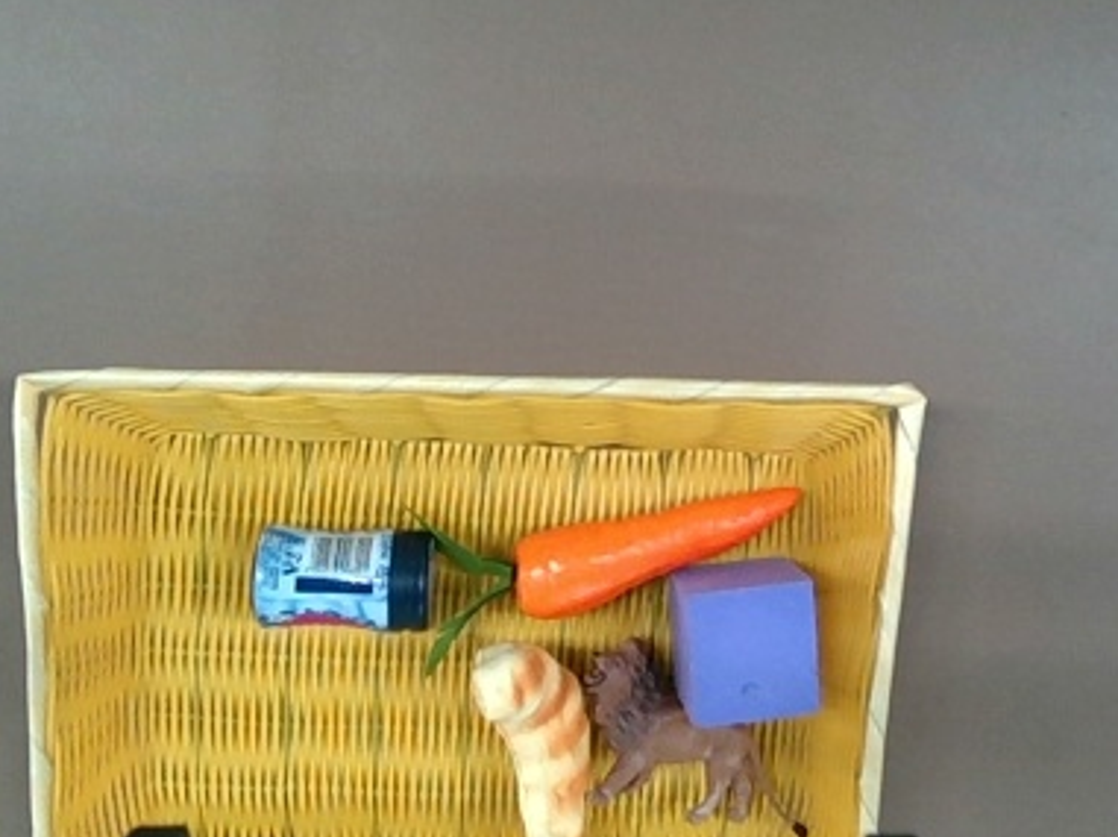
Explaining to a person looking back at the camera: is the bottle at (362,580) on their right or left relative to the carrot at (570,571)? Right.
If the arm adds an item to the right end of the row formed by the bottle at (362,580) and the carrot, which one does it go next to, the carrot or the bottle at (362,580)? The carrot.
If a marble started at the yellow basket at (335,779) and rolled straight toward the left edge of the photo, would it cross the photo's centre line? No.
